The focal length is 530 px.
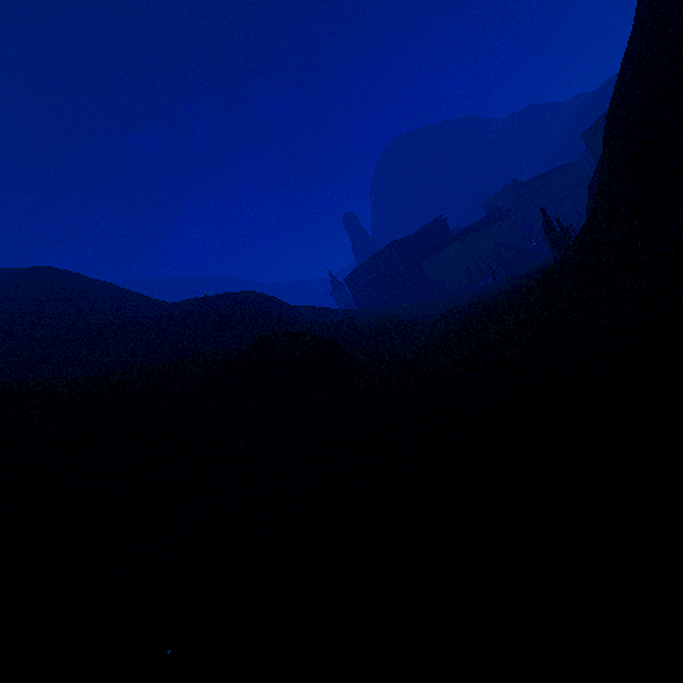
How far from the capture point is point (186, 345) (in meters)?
35.1

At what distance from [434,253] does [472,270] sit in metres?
6.50

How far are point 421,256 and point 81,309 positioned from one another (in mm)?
48440

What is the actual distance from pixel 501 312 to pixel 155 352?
23.2m

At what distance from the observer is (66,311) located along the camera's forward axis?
41.6m

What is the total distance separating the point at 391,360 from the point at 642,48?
14.1m

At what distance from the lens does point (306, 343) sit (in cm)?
1897

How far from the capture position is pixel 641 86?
1474 centimetres

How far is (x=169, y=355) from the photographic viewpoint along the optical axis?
34.0 metres

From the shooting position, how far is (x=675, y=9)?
13.7 m

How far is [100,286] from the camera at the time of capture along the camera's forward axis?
168ft

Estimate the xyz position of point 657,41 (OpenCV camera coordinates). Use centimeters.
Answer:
(932, -882, 1426)

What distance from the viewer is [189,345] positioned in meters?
35.1

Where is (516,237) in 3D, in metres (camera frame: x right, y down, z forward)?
(24.08, -14.46, 70.40)

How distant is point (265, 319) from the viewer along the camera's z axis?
3929 cm

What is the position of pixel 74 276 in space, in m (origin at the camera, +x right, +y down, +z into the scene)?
(-25.20, -6.31, 50.03)
